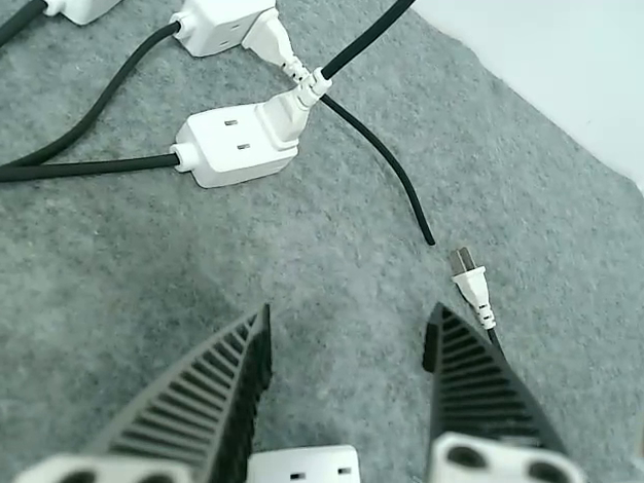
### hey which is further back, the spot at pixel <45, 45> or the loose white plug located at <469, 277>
the loose white plug located at <469, 277>

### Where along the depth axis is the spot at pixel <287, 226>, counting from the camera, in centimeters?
18.6 cm

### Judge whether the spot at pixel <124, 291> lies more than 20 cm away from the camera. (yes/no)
no

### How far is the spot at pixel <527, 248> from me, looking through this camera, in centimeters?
28.7 cm

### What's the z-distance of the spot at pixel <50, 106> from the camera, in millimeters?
144 mm

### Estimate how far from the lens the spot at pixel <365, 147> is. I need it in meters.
0.224 m

